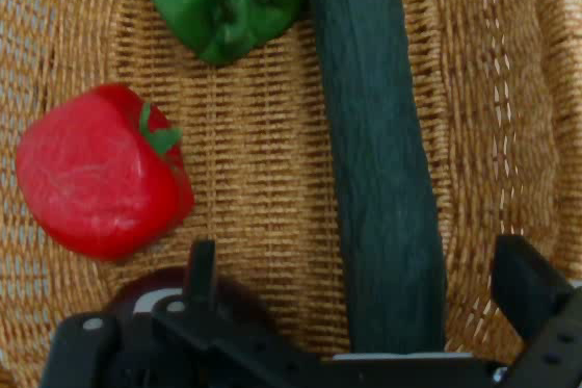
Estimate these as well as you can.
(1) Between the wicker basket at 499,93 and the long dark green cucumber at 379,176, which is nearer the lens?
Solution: The long dark green cucumber is closer.
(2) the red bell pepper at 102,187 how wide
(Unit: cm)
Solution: Something like 7.7 centimetres.
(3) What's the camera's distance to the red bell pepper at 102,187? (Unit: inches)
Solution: 10.1 inches, roughly.
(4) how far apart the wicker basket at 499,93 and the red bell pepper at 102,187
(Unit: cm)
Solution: That's roughly 16.6 centimetres.
